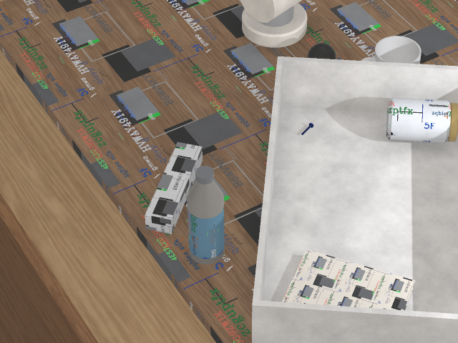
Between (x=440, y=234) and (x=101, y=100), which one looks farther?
(x=101, y=100)

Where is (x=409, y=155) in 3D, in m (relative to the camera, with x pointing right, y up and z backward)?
(0.336, 0.030, -2.402)

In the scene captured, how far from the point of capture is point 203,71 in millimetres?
2580

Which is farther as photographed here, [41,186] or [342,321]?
[41,186]

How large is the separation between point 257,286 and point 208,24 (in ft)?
2.687

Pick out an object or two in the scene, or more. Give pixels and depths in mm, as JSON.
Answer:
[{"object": "box", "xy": [173, 188], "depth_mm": 2298}, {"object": "bottle", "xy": [205, 218], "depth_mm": 2138}]

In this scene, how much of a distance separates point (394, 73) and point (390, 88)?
0.120ft

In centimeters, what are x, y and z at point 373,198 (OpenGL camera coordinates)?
(26.1, -4.8, -232.5)

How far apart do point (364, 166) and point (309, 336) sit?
0.449 m

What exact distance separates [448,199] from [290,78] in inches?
14.92

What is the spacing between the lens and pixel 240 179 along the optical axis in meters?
2.366

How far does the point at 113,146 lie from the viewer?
2428mm

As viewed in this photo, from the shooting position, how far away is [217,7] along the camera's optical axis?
272.3 centimetres

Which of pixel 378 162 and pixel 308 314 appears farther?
pixel 378 162

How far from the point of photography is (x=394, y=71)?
2.412m

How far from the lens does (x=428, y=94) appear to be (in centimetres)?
244.4

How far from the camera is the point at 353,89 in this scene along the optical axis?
96.56 inches

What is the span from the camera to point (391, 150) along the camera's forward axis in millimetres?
2412
